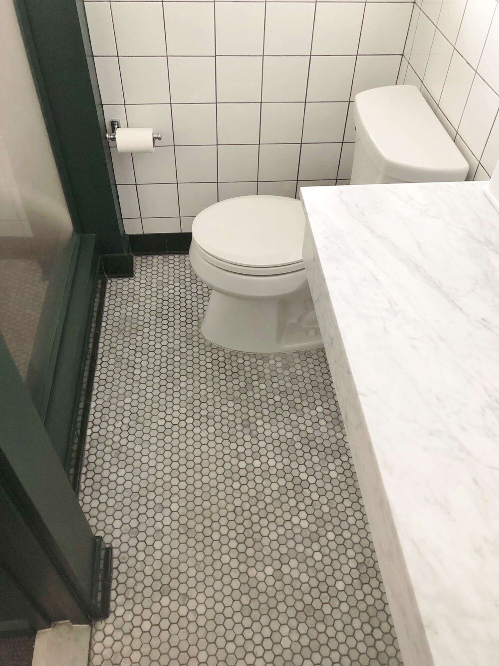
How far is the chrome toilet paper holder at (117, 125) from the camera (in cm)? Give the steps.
Opposite edges: (106, 133), (161, 133)
True span ≈ 17.9 cm
Apparent span = 161 - 106 = 55 px
Focal length ≈ 550 px
Distance = focal length × true span / apparent span = 550 × 17.9 / 55 = 179.0 cm
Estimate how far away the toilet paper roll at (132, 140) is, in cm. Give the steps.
Opposite edges: (115, 141), (154, 141)
True span ≈ 12.3 cm
Apparent span = 154 - 115 = 39 px
Distance = focal length × true span / apparent span = 550 × 12.3 / 39 = 173.5 cm
